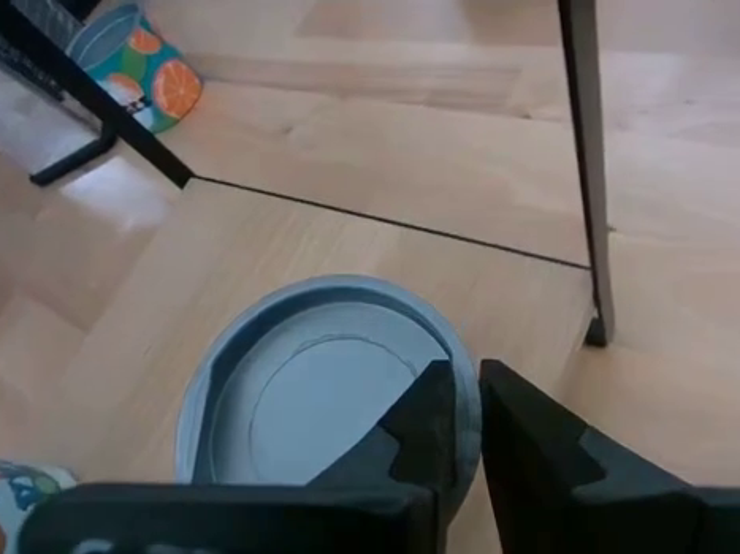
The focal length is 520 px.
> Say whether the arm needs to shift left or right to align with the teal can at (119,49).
Left.
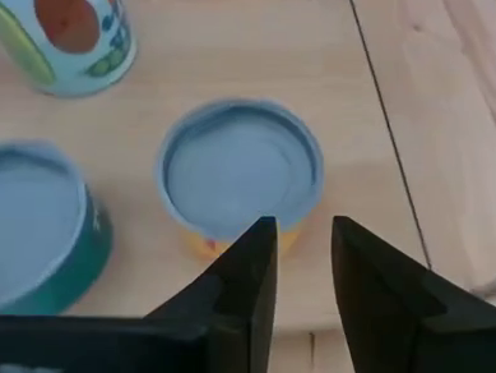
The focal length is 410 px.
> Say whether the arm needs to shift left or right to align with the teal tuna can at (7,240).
Left.
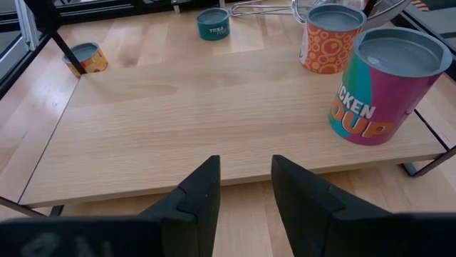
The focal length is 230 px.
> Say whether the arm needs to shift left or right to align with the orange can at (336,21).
Right.
